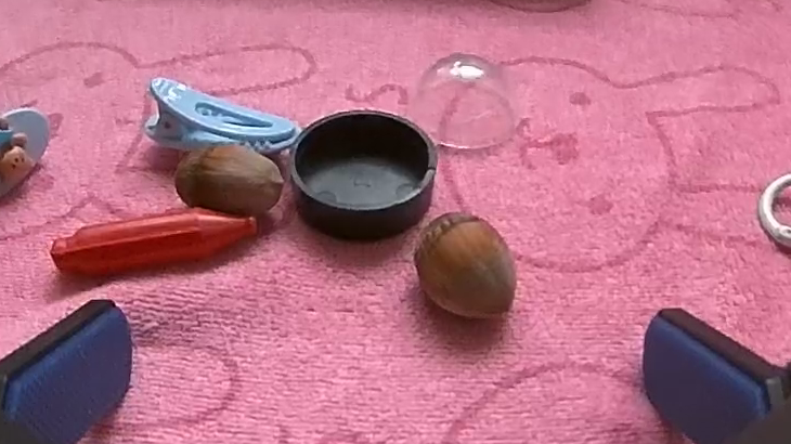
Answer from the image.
<question>In OpenGL-style texture coordinates with v = 0 at the bottom of the image, which has the greater v, the acorn or the blue clip?</question>
<answer>the blue clip</answer>
<question>Which of the acorn or the blue clip would come nearer the other if slid rightward in the camera's view?</question>
<answer>the blue clip</answer>
<question>If the picture loses rows of pixels from its top, does the acorn outlast the black cap at x=365, y=173?</question>
<answer>yes</answer>
<question>If this photo were cropped to just its right half, would most of the blue clip survive the crop?</question>
<answer>no</answer>
